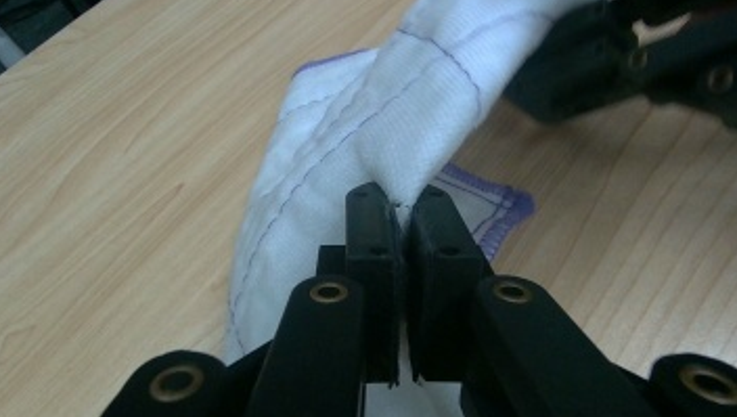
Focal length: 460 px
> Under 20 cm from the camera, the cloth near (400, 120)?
Yes.
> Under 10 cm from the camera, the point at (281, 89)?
No.
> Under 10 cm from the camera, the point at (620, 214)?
No.
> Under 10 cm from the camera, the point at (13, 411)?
No.
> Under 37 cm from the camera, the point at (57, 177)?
Yes.
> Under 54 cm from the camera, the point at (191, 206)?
Yes.
